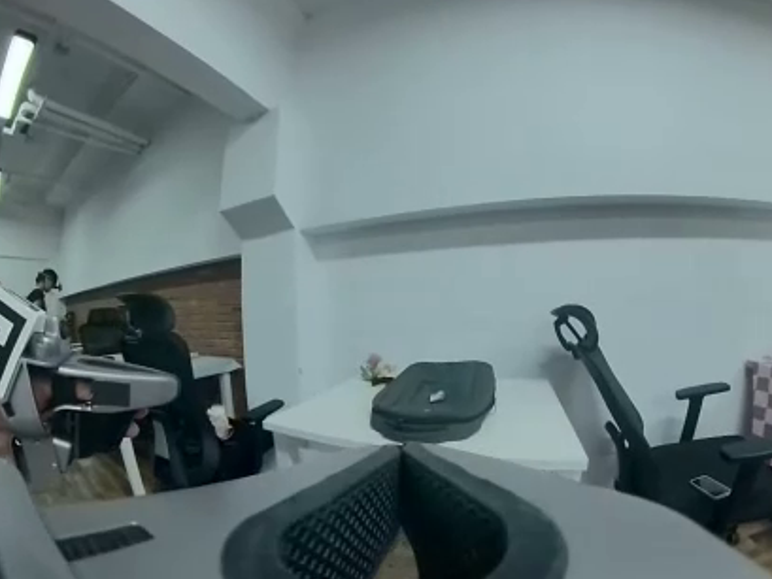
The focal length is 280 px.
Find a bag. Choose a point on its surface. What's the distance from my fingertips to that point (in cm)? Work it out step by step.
Where the fingertips would meet: at (390, 438), depth ≈ 10.7 cm
Bag: at (461, 385), depth ≈ 84.8 cm
Forward = object depth - fingertip depth = 84.8 - 10.7 = 74.1 cm
Right of the fingertips ≈ 17.1 cm
Down from the fingertips ≈ 19.5 cm
Straight-line distance = sqrt(forward^2 + right^2 + down^2) = sqrt(74.1^2 + 17.1^2 + 19.5^2) = 78.5 cm
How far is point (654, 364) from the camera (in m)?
1.069
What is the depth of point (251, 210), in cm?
130.8
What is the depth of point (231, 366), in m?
1.652
